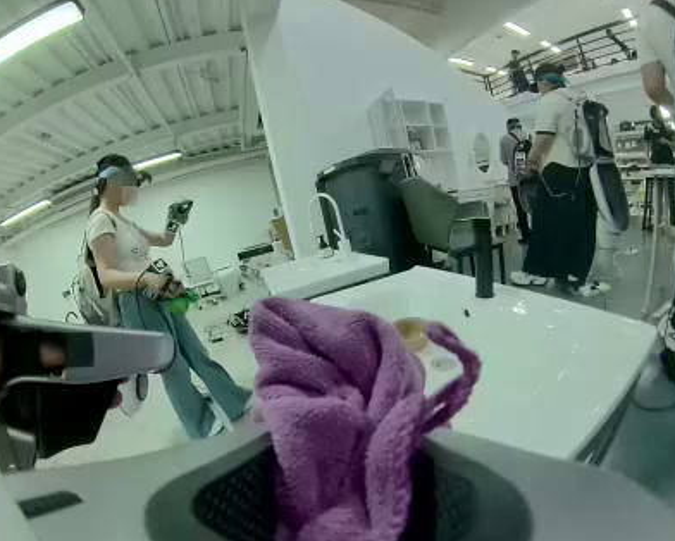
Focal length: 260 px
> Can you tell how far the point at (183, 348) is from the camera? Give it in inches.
47.1 in
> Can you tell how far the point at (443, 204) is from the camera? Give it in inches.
46.1 in
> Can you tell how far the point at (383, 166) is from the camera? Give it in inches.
55.7 in
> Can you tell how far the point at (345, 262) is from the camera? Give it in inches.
44.9 in
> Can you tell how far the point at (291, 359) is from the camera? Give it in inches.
4.0 in
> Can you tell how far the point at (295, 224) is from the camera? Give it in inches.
70.0 in
